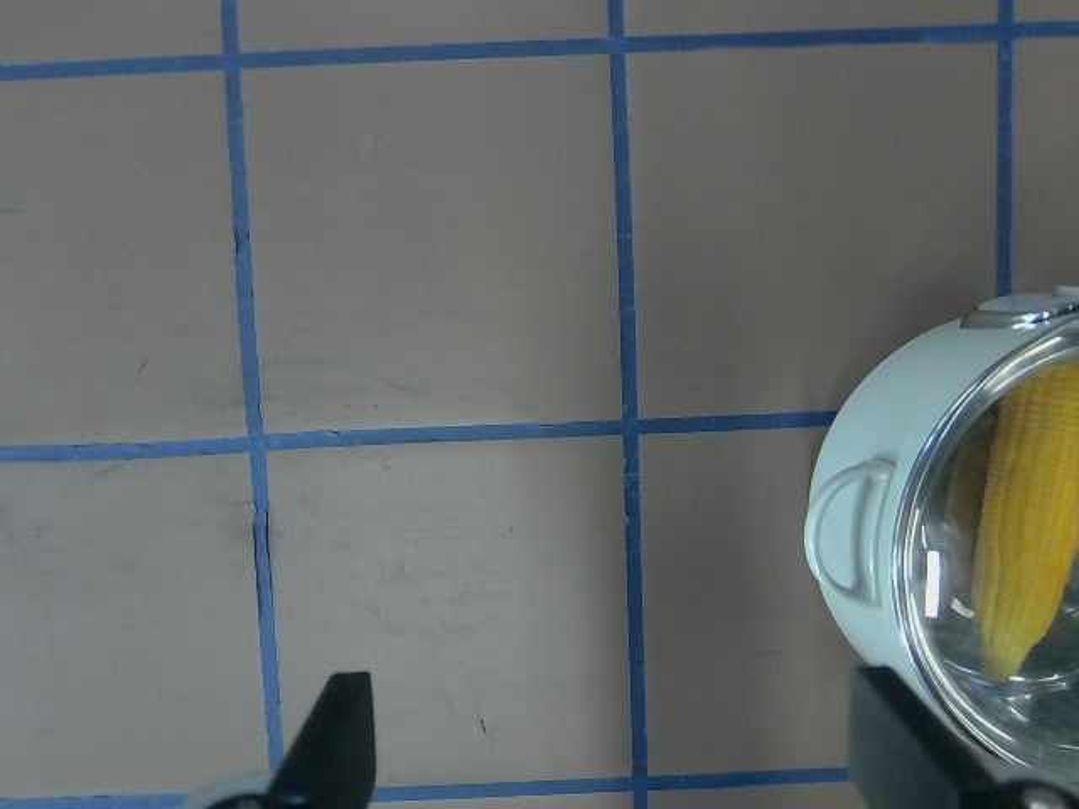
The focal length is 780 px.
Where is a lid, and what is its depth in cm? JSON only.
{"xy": [983, 572], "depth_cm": 44.4}
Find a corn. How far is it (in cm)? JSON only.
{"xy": [1029, 526], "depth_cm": 42.2}
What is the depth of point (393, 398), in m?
0.500
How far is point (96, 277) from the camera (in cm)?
49.3
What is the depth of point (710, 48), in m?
0.485
